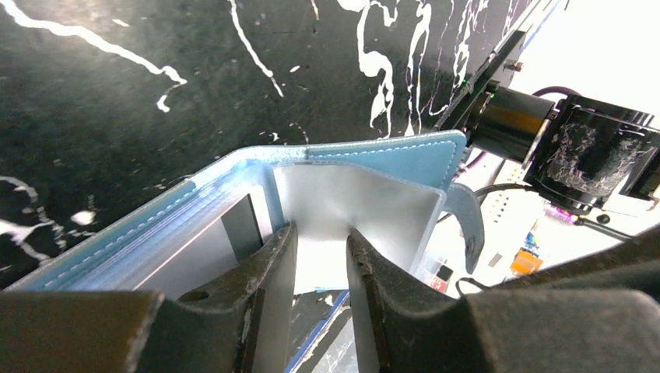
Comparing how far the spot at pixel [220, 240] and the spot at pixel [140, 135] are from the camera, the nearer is the spot at pixel [140, 135].
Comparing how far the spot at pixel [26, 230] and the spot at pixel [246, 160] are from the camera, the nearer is the spot at pixel [26, 230].
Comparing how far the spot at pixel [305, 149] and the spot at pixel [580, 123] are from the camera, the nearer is the spot at pixel [305, 149].
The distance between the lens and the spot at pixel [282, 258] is 11 cm.
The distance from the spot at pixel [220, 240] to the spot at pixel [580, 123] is 28 cm.
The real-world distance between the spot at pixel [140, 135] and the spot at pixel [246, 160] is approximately 4 cm.
